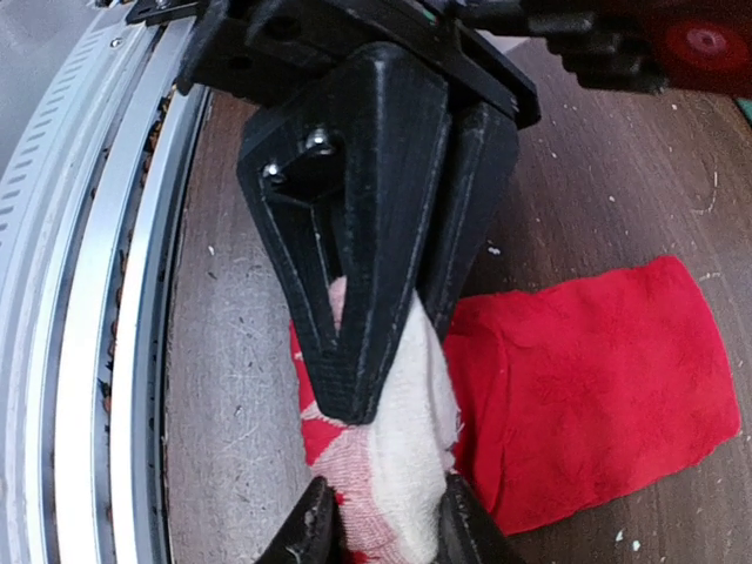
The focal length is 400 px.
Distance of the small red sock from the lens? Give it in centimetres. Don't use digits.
Thirteen centimetres.
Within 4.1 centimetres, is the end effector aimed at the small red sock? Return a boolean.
False
